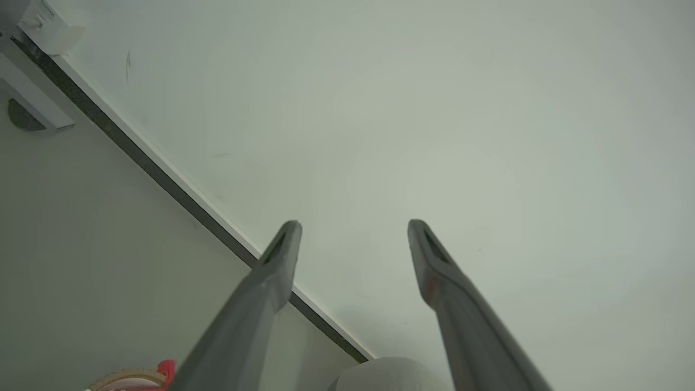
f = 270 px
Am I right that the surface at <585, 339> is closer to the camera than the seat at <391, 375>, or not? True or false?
false

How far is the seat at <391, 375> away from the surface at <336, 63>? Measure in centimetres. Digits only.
70.7

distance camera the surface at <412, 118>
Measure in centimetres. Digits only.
58.4

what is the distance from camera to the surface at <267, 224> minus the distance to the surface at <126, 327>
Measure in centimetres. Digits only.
26.5

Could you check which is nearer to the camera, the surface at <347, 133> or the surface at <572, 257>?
surface at <347, 133>

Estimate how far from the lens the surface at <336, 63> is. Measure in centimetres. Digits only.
53.6

